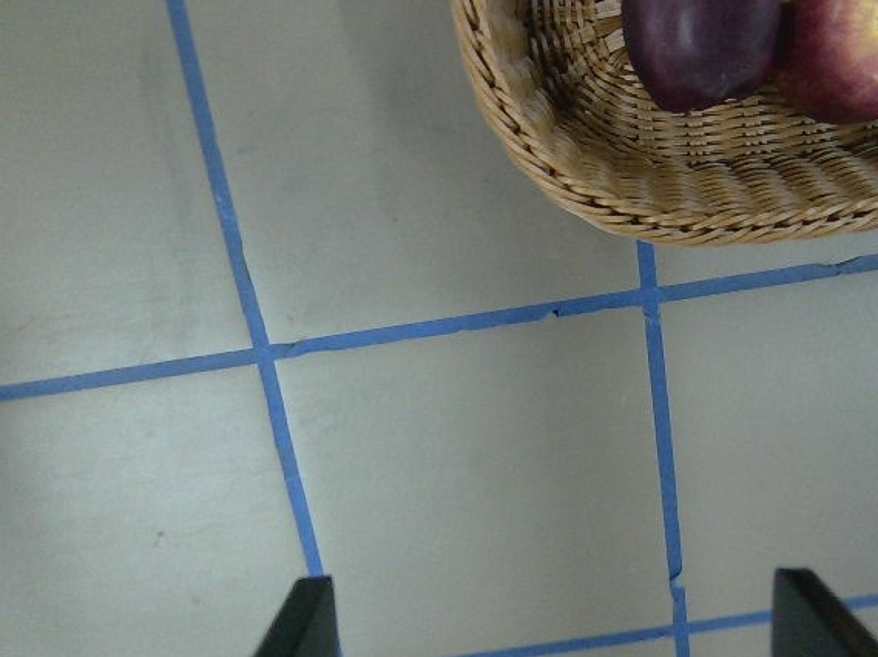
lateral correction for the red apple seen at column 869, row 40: Right.
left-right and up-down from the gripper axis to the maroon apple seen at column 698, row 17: 8cm right and 18cm up.
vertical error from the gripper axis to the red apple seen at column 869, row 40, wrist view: 17cm up.
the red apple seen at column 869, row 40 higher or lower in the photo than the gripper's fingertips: Higher.
